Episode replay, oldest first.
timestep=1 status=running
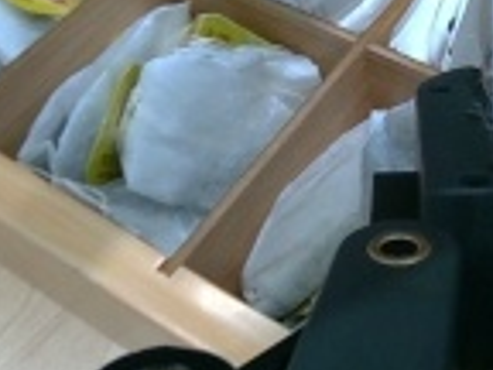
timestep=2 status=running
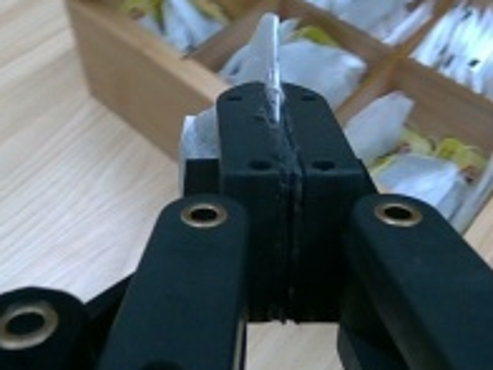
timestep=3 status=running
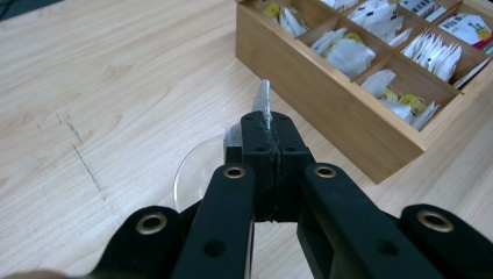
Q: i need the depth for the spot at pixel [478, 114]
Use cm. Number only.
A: 30.4
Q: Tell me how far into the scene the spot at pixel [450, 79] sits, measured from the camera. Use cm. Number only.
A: 27.9
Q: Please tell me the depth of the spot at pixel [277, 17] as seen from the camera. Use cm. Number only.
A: 28.9
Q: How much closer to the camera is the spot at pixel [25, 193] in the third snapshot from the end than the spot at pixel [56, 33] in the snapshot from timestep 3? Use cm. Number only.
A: 16.7
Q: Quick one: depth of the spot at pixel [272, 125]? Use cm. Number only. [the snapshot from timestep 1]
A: 18.8
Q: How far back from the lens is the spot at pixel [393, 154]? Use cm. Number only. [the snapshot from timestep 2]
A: 26.6
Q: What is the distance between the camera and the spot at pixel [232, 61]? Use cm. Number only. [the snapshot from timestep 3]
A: 32.8
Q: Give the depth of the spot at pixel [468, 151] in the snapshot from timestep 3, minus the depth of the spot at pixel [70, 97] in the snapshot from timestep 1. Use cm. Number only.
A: 8.5
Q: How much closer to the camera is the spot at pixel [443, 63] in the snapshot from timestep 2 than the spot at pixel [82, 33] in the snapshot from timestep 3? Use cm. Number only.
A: 9.4
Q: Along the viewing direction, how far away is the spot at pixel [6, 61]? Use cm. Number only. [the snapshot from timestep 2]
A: 34.3
